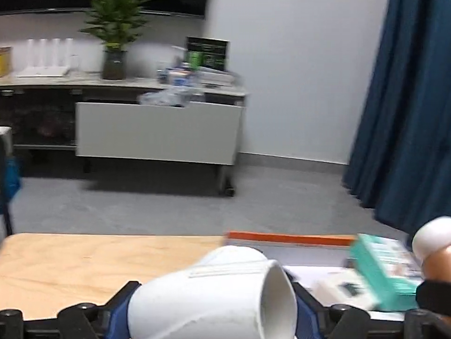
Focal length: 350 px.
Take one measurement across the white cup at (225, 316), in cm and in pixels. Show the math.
Physical size ≈ 6.1 cm
Opposite edges: (127, 314), (297, 318)
Size in the image = √((297 − 127)² + (318 − 314)²) = 170 px
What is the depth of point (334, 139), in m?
1.861
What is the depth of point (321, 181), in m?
1.864
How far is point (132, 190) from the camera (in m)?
1.441
